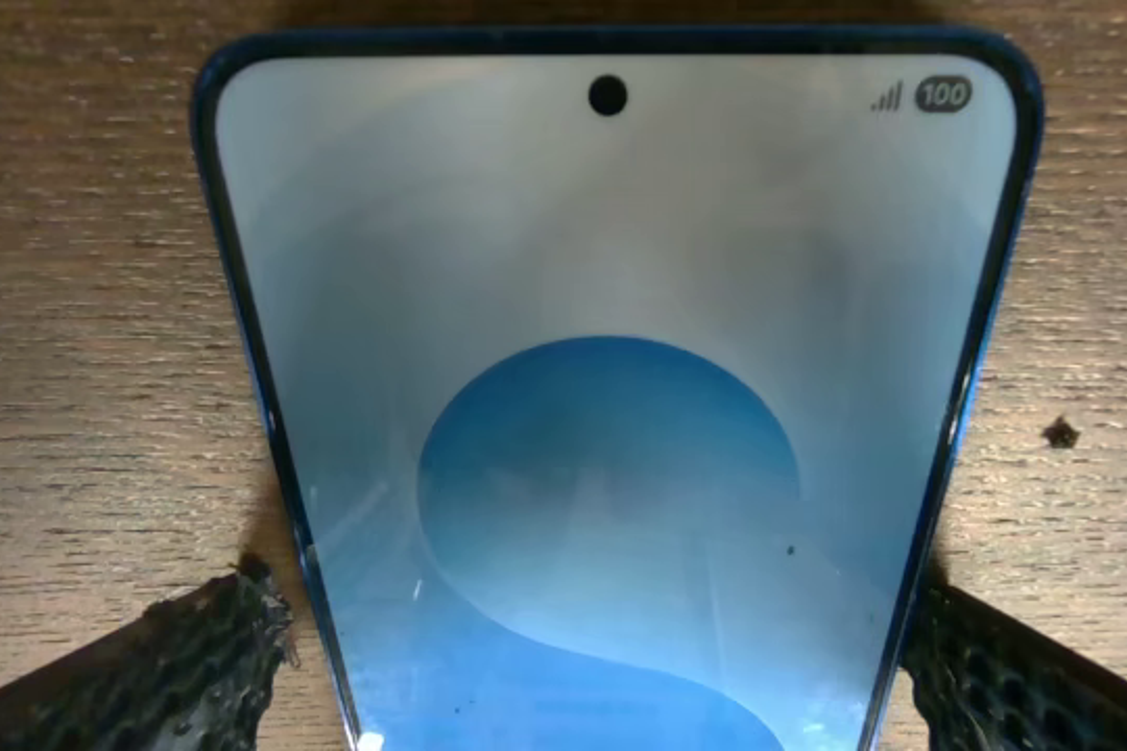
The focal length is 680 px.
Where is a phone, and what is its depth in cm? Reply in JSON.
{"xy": [614, 249], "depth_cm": 6.7}
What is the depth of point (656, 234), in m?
0.066
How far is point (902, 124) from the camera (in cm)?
6.1
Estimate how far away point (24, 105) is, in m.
0.068
